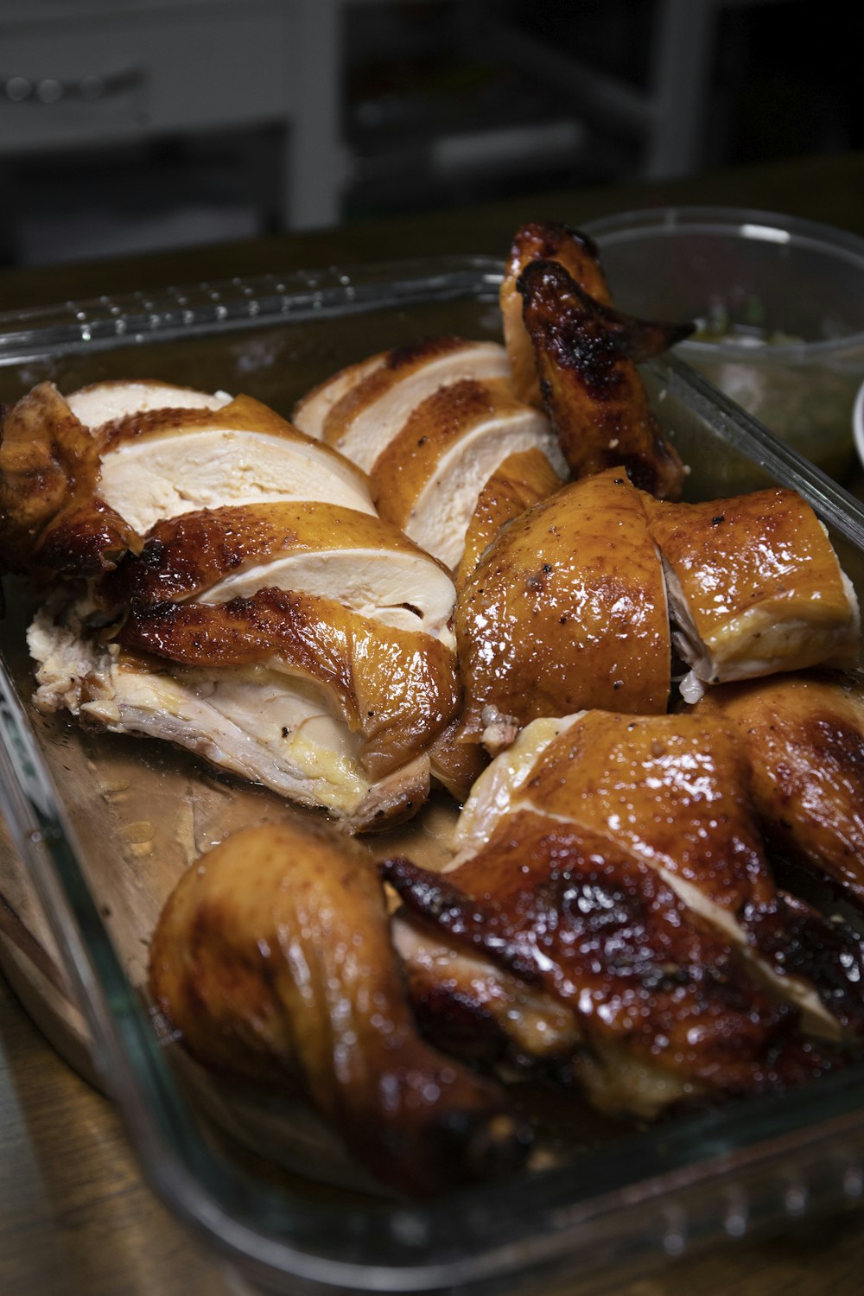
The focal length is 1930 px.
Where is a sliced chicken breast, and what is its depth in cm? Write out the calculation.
Position in the image: (225, 722)
Opposite edges: (28, 640), (424, 796)
Span in pixels = sqrt((424 - 28)**2 + (796 - 640)**2) = 426 px
Real span ~ 12.5 cm
Distance = focal length * real span / span in pixels = 1930 * 12.5 / 426 = 56.6 cm
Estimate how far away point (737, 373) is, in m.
0.719
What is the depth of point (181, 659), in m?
0.559
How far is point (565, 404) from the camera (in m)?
0.613
